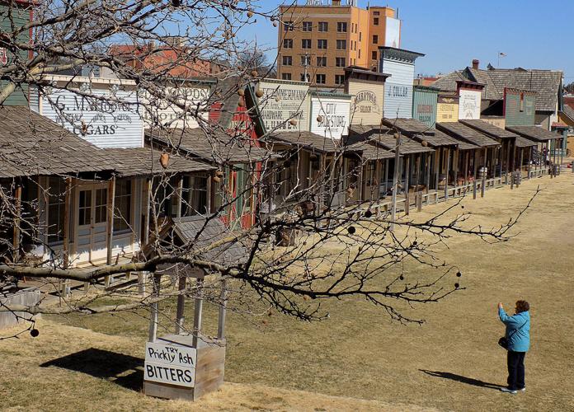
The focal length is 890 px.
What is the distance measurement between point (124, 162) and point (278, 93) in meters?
9.11

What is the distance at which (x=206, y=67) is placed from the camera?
26.5ft

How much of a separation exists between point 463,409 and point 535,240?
60.3 ft

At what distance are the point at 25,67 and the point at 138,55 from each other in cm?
103

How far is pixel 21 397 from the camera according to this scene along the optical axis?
11.3 metres

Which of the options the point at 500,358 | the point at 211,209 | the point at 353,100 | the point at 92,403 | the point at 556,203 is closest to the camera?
the point at 92,403

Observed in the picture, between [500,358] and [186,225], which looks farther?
[500,358]

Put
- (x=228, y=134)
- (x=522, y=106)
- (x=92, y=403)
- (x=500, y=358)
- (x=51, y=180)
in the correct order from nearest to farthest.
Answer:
1. (x=228, y=134)
2. (x=92, y=403)
3. (x=500, y=358)
4. (x=51, y=180)
5. (x=522, y=106)

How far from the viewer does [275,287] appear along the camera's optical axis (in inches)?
229

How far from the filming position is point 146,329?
49.9 feet

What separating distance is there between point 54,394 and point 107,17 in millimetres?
6187

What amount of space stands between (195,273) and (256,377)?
7.94 ft

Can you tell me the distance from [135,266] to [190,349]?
5228 mm

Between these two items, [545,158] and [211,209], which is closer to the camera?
[211,209]

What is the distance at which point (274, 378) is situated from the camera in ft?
42.1

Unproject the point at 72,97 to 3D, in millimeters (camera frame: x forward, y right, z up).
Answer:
(19594, -4742, 2394)

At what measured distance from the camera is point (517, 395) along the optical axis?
1274 centimetres

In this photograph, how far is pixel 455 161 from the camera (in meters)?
42.6

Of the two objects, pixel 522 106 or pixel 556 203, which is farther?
pixel 522 106

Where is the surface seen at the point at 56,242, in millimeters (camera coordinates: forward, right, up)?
(19547, -5076, -808)

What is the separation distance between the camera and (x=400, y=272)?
22172 mm

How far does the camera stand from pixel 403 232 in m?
28.7

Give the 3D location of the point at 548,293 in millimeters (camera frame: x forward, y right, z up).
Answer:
(20375, 6010, -2016)
